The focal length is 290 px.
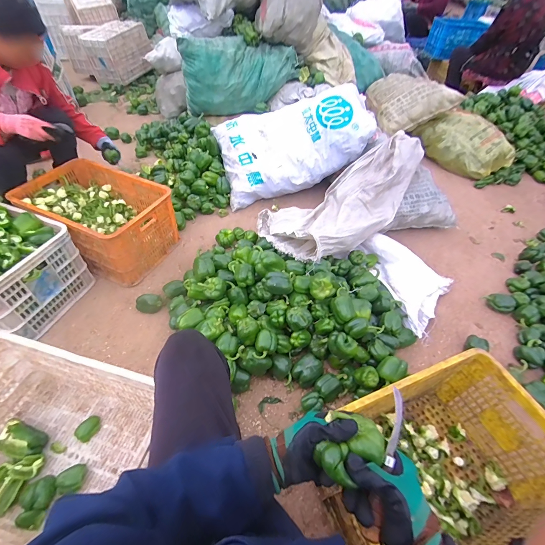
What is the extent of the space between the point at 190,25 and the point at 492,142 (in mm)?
2062

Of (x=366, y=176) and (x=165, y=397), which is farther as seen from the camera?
(x=366, y=176)

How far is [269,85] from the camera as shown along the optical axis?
1.79 m

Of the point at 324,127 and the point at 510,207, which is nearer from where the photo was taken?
the point at 324,127

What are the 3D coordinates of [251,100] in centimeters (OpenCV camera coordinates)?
(-12.8, -106.8, 181.2)

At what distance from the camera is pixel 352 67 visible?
2.05 metres

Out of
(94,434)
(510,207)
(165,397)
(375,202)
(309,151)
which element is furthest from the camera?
(510,207)

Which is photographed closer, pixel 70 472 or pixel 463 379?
pixel 70 472

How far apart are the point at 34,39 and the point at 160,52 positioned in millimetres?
1060

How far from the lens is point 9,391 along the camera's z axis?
31.69 inches

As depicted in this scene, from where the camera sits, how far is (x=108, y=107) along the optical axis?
84.20 inches

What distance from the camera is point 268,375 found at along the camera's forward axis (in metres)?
0.97

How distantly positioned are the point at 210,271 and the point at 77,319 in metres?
0.50

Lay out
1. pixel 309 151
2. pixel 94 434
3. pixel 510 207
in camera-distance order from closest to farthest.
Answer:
1. pixel 94 434
2. pixel 309 151
3. pixel 510 207

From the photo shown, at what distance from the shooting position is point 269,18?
168.6 centimetres

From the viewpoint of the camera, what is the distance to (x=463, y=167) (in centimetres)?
185.6

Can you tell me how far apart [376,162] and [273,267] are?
77.1 centimetres

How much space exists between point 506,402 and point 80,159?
5.553 ft

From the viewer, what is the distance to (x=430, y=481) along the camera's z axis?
29.53 inches

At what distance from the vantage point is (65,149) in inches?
50.45

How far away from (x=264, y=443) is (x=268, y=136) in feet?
4.48

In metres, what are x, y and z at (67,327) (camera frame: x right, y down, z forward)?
(-0.705, 0.189, 1.006)

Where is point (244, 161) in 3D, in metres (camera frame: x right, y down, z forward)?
(-0.138, -0.539, 1.423)
